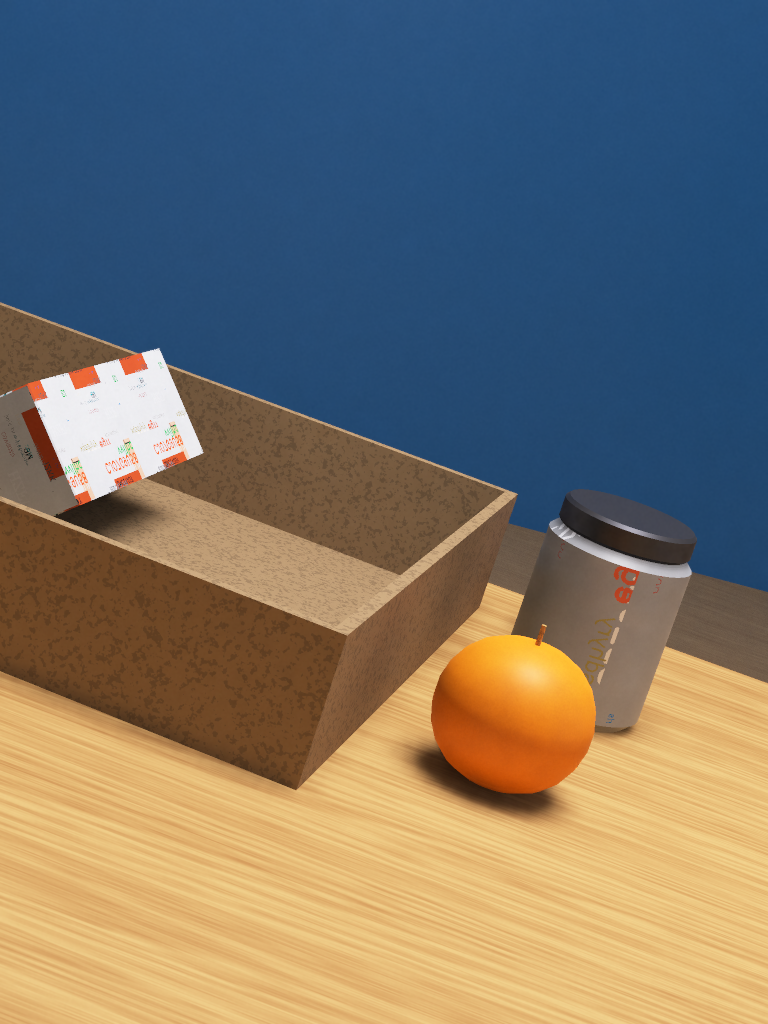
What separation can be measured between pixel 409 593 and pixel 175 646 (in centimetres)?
14.7

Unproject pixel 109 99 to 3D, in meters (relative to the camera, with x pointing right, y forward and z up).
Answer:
(-0.513, 4.159, 0.771)

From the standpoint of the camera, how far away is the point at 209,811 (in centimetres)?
92.9

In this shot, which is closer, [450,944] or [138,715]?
[450,944]

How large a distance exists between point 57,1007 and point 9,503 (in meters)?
0.317

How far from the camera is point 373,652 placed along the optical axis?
1047mm

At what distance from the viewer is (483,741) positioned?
1.028 metres

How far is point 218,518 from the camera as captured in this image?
4.462 feet

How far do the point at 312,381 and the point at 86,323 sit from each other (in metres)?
0.457

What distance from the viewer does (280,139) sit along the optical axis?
13.895 feet

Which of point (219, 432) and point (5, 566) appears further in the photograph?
point (219, 432)

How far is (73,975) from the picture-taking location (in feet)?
2.482

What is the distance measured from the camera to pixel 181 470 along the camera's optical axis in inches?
54.72

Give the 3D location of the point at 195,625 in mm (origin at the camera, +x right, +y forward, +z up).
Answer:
(-83, 981, -50)

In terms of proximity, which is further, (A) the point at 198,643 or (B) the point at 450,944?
(A) the point at 198,643

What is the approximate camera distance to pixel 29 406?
112.7 centimetres

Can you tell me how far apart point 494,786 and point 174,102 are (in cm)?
329.4
